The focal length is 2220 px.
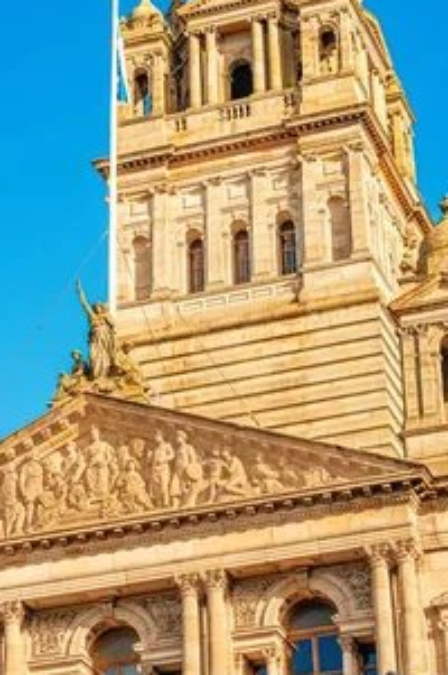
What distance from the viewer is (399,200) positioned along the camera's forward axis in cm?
6225

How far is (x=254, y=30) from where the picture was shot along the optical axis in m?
61.8

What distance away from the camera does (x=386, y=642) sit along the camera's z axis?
44.5m

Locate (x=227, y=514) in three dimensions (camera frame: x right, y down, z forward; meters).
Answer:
(0.07, 3.68, 46.53)

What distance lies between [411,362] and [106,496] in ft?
23.7

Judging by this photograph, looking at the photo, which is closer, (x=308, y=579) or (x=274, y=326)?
(x=308, y=579)

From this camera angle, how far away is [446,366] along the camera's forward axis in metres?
49.5

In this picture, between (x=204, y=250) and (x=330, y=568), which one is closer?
(x=330, y=568)

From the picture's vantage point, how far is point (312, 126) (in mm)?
59100

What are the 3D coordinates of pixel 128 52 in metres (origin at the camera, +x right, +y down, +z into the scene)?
(-2.72, -8.15, 63.48)

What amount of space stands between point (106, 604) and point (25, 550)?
2.13 meters

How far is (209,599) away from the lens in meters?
46.2

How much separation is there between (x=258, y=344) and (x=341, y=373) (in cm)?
251

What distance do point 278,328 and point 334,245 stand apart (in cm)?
282

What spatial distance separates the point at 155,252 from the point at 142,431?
1198cm

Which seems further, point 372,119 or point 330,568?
point 372,119

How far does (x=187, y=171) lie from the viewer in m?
60.6

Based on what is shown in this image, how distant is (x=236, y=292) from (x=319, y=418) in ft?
15.5

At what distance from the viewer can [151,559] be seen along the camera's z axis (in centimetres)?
4689

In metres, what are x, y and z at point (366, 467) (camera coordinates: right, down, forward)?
(2.92, 2.67, 45.96)

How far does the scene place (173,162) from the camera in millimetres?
60793
